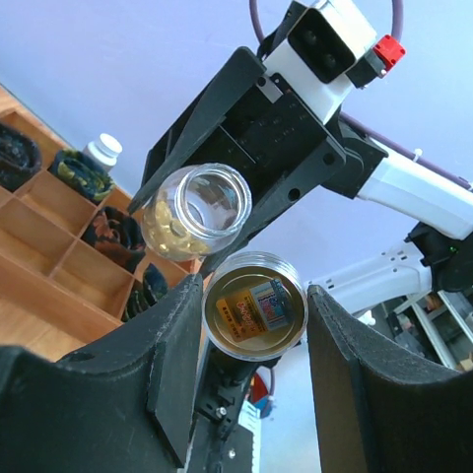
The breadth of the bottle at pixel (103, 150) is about 4.3 cm.
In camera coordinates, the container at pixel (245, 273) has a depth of 13.7 cm.
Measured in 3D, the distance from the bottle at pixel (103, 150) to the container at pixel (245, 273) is 54.1 cm.
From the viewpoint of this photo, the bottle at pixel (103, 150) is 59.9 cm away.
